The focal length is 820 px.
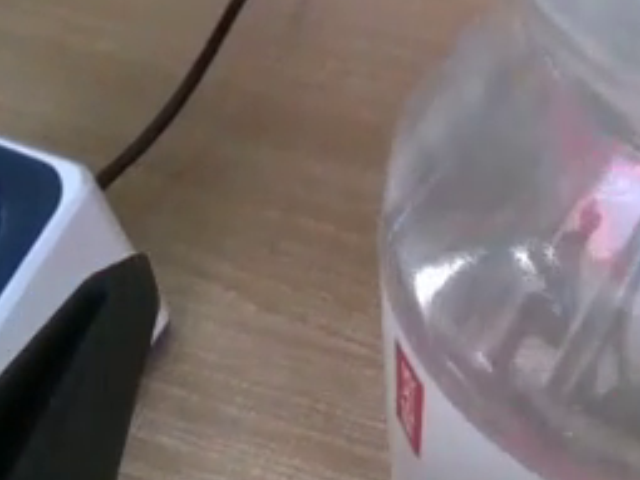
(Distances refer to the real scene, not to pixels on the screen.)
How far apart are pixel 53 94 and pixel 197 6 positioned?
6.6 centimetres

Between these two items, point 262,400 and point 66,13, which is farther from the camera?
point 66,13

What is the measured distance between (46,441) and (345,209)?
0.19 meters

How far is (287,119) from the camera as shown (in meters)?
0.30

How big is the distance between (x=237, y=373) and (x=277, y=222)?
5.6 centimetres

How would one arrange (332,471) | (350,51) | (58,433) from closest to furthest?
(58,433), (332,471), (350,51)

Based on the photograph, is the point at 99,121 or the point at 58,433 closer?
the point at 58,433

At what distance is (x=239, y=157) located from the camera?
0.29 meters

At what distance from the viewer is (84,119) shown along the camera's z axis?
1.008ft

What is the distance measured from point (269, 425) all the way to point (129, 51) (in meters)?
0.16

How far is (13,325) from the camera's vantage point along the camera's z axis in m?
0.19

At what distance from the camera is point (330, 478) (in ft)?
0.73

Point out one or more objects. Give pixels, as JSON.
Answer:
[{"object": "black cable", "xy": [199, 71]}]

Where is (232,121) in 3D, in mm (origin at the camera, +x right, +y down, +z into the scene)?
(-31, -41, 302)

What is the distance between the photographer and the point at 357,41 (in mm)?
321

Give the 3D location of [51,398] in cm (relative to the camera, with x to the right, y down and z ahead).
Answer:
(-3.0, 1.8, 9.5)

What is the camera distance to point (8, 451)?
0.295ft

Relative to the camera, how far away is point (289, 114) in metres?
0.30
